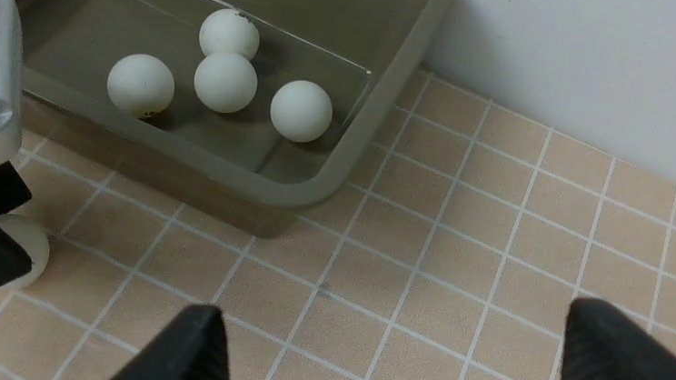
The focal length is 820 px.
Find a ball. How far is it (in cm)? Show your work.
Pixel: (302, 104)
Opposite edges: (270, 111), (332, 111)
Span in pixels = 332 - 270 = 62 px
Real span ≈ 4.0 cm
Depth = focal length * real span / span in pixels = 820 * 4.0 / 62 = 52.9 cm
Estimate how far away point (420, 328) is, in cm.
47.8
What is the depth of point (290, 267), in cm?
48.9
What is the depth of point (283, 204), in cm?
40.7
